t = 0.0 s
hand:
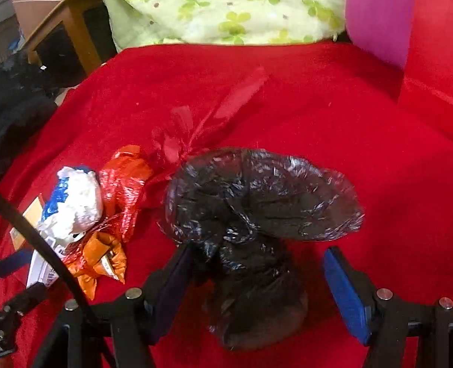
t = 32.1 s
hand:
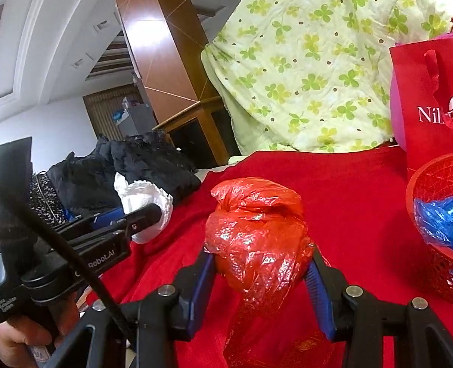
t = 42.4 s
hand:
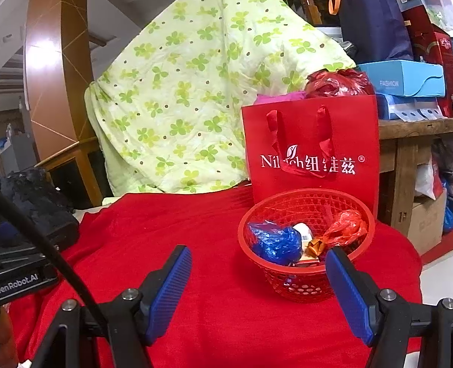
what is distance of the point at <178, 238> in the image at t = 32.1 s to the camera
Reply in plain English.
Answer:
The depth is 77.7 cm.
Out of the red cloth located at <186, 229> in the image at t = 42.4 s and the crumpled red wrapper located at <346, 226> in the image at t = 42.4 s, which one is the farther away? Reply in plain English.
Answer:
The red cloth, I'd say.
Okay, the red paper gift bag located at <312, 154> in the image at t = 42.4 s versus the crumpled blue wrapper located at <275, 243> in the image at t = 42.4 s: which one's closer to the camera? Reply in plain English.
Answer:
That would be the crumpled blue wrapper.
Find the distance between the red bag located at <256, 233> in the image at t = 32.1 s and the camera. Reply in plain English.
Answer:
Maybe 9.9 cm.
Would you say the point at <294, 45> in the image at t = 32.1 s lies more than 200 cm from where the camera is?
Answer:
nope
